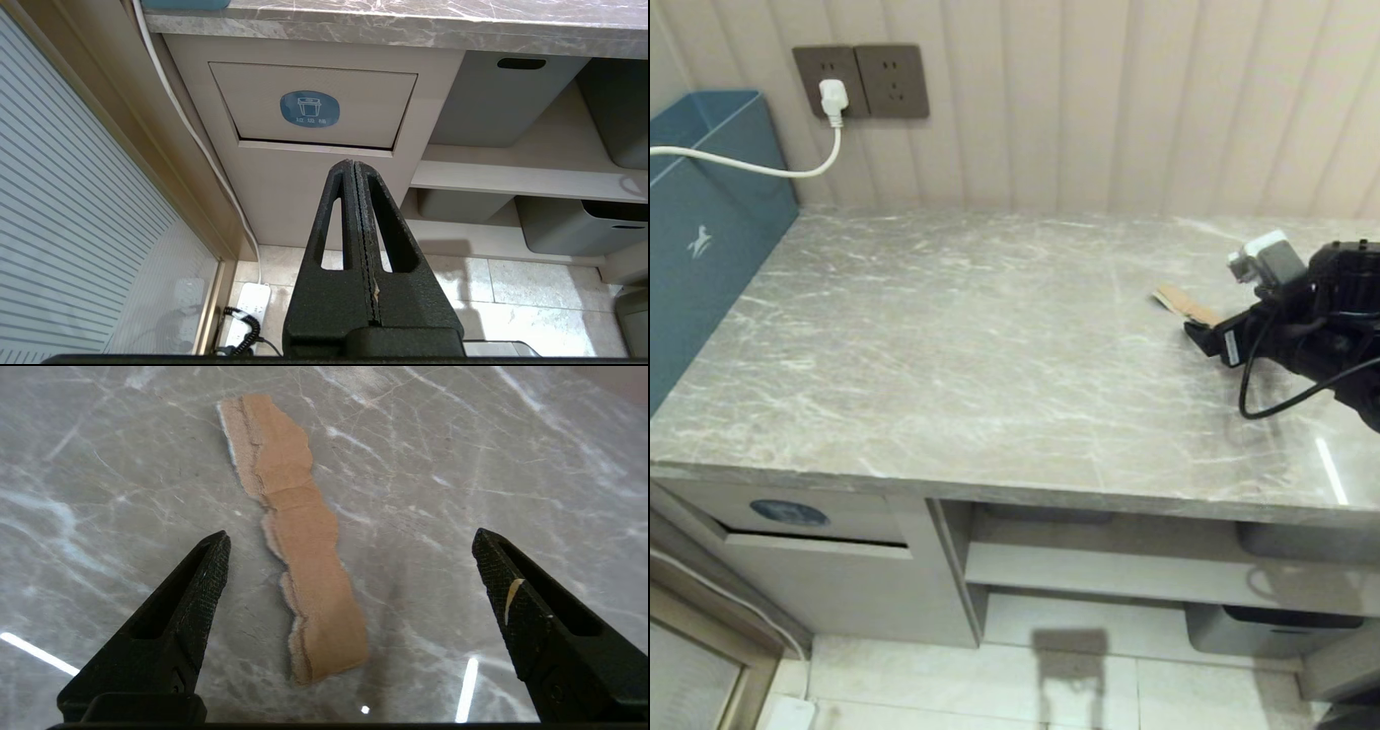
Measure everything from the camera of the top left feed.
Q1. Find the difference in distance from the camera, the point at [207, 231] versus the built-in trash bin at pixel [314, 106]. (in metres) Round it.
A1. 0.29 metres.

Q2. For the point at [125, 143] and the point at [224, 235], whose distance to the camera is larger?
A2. The point at [224, 235].

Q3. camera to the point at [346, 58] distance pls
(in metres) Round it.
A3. 0.45 metres.

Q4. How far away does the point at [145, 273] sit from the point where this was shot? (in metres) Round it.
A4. 0.62 metres.

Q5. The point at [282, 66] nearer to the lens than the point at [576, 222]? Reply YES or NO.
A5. YES.

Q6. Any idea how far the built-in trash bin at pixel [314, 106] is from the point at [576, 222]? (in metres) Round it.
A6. 0.78 metres.

